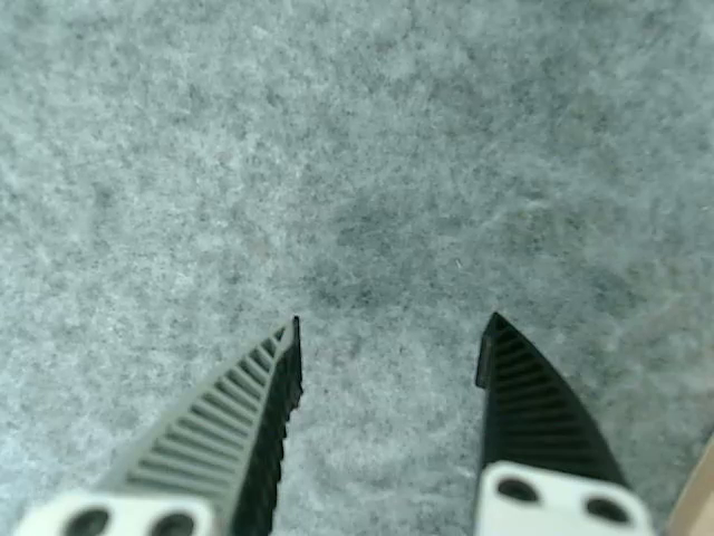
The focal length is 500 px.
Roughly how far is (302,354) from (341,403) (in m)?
0.019

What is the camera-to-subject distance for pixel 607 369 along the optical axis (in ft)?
0.478

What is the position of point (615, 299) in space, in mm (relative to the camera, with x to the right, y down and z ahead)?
(72, 8, 140)

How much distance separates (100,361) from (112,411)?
0.050ft

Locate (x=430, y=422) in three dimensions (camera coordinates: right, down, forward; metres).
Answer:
(0.022, 0.045, 0.148)

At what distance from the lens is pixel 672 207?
13.5cm

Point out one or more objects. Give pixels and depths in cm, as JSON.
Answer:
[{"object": "carpet", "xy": [357, 134], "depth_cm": 12.4}]

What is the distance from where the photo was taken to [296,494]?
0.496ft

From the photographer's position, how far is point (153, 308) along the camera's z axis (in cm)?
13.4

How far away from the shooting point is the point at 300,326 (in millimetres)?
138

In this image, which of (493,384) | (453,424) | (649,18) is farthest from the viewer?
(453,424)

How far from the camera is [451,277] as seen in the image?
0.136 m

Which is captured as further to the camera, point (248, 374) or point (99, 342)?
point (99, 342)

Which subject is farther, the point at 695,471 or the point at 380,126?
the point at 695,471

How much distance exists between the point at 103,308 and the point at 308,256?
5.6 cm

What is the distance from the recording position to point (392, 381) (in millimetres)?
144

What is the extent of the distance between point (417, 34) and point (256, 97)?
0.041 meters

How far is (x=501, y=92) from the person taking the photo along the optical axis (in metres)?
0.125
